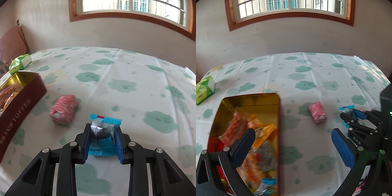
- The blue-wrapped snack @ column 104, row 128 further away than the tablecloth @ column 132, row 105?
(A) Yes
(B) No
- (B)
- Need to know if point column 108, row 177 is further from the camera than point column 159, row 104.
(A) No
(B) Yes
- (A)
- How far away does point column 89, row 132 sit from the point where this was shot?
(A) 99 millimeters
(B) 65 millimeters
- (A)
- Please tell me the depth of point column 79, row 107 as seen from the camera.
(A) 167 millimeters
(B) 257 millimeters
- (A)
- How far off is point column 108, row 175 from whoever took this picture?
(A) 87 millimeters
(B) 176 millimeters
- (A)
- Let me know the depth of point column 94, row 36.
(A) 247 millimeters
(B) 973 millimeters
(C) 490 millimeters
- (B)
